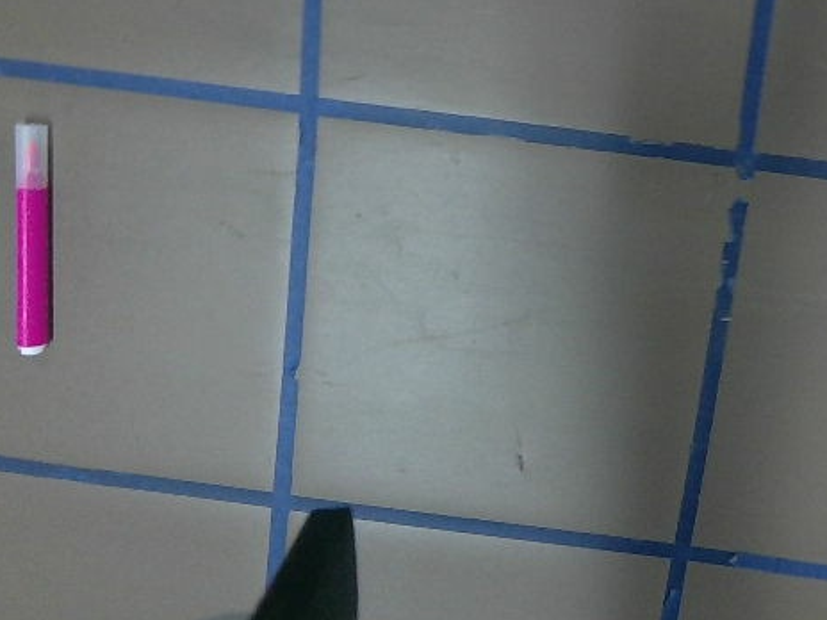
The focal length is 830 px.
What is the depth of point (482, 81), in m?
0.447
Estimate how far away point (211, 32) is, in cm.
44.4
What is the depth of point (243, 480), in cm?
49.3
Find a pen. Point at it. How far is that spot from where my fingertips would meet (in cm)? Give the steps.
Where the fingertips would meet: pixel (601, 522), depth ≈ 16.0 cm
Pen: pixel (31, 138), depth ≈ 44.9 cm
Ahead = object depth - fingertip depth = 44.9 - 16.0 = 28.9 cm
Right of the fingertips ≈ -28.8 cm
Down from the fingertips ≈ -10.5 cm
Total distance = √(ahead² + right² + down²) = √(28.9² + (-28.8)² + (-10.5)²) = 42.1 cm
